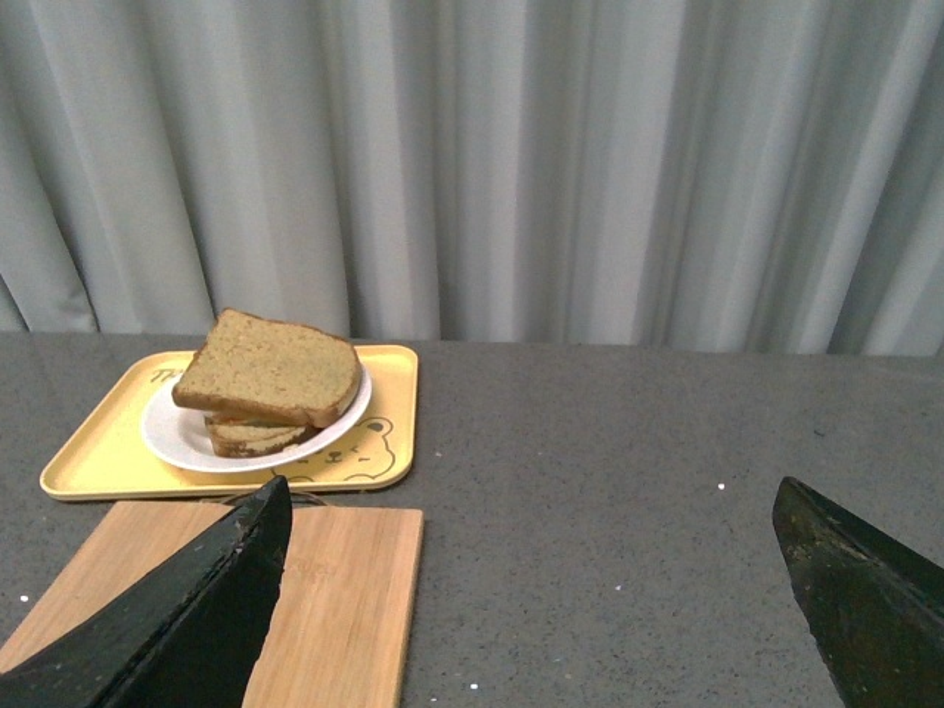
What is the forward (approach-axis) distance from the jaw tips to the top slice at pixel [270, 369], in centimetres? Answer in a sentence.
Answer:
Projected onto the approach axis, the distance from the fingertips to the top slice at pixel [270, 369] comes to 36.0 cm.
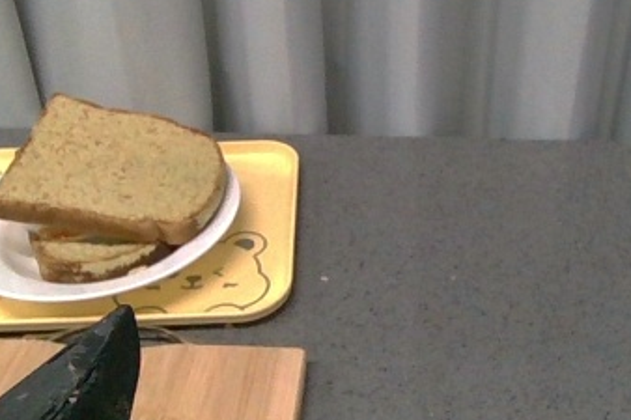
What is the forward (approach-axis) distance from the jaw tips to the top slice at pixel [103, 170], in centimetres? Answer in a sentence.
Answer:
Projected onto the approach axis, the distance from the fingertips to the top slice at pixel [103, 170] comes to 35.9 cm.
